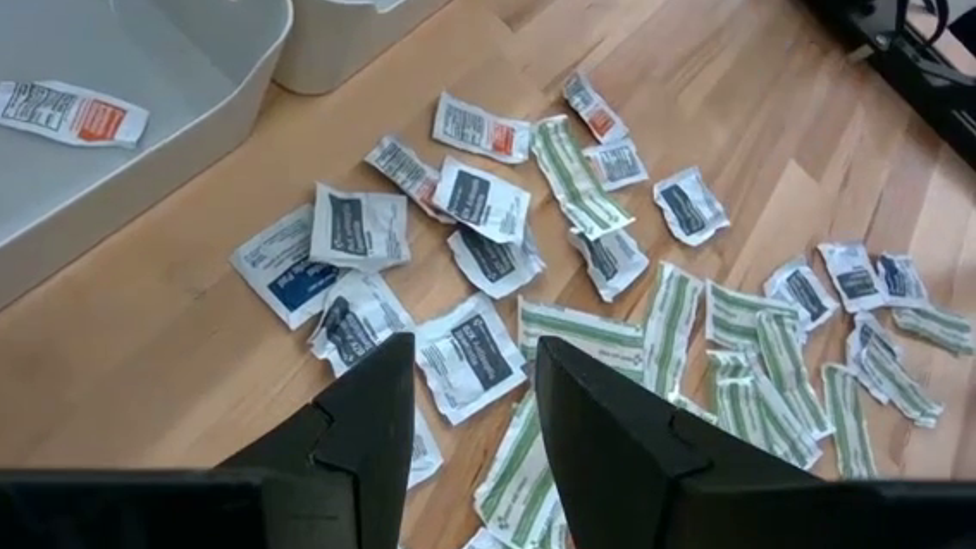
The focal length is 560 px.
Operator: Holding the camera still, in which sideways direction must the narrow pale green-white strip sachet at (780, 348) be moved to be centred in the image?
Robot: left
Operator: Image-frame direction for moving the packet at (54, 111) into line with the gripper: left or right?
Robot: right
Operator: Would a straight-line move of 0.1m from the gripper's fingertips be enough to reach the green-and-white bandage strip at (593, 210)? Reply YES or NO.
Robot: NO
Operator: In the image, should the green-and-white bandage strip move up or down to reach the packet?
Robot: up
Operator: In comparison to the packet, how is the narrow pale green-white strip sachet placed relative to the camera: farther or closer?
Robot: farther
